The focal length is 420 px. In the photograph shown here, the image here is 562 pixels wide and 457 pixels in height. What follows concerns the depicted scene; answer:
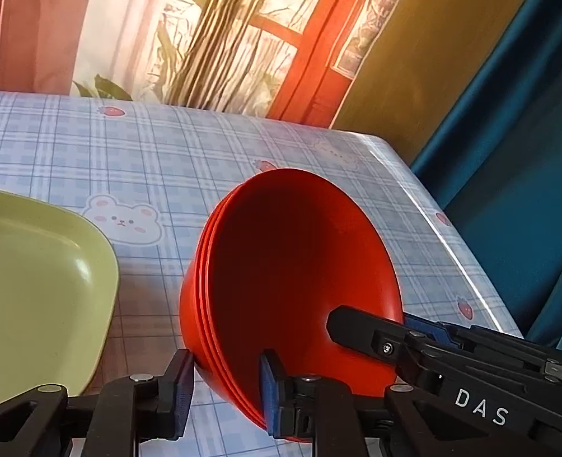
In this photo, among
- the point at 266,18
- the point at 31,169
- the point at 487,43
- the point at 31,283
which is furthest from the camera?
the point at 487,43

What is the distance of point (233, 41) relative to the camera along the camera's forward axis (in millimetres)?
501

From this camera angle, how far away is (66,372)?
19.4cm

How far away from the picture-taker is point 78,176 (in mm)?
314

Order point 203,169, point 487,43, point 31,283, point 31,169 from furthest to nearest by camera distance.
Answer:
point 487,43 > point 203,169 > point 31,169 > point 31,283

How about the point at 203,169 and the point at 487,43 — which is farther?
the point at 487,43

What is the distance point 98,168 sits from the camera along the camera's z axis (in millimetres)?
331

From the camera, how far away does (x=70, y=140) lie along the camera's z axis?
0.341 m

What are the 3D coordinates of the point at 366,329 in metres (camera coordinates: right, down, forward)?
(0.041, 0.046, 0.191)

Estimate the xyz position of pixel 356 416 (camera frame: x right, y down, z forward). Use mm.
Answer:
(17, 39, 81)

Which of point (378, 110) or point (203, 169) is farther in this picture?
point (378, 110)

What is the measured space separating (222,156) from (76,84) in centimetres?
24.1

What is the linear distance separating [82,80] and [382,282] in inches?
18.01

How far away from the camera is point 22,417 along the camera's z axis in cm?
6.9

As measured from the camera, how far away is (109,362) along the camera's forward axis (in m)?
0.218

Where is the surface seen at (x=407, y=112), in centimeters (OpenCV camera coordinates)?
(22.9, -20.6, 70.6)

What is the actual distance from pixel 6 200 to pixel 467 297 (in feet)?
1.462

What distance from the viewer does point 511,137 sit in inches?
21.49

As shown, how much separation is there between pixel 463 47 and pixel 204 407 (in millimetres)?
662

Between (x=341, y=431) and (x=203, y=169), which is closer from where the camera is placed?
(x=341, y=431)

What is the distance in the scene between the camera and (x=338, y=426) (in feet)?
0.250

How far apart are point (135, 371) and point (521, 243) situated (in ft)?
1.603

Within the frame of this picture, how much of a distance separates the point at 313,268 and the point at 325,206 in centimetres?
3.2
